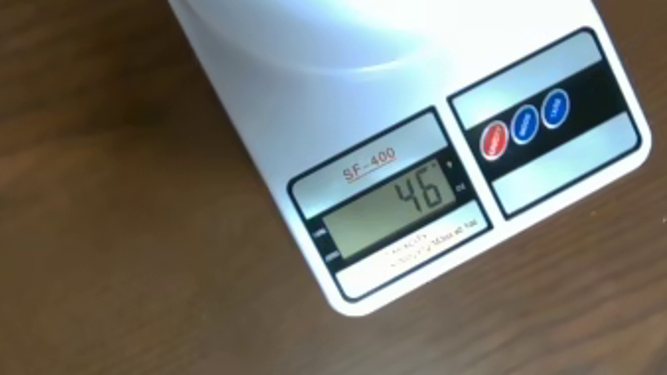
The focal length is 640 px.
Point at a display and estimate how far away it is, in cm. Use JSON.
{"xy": [417, 192], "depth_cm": 25.7}
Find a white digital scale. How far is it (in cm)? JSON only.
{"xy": [421, 83], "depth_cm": 25.4}
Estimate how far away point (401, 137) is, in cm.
25.5
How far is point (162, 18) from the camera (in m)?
0.273
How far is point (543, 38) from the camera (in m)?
0.258
